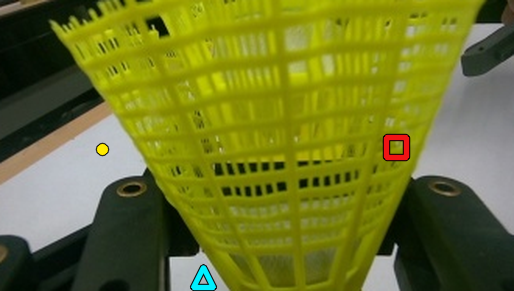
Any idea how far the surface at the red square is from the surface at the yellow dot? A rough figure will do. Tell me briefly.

The distance is about 368 mm.

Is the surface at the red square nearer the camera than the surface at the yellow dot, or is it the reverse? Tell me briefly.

Closer: the surface at the red square

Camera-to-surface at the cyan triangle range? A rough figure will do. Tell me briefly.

214 mm.

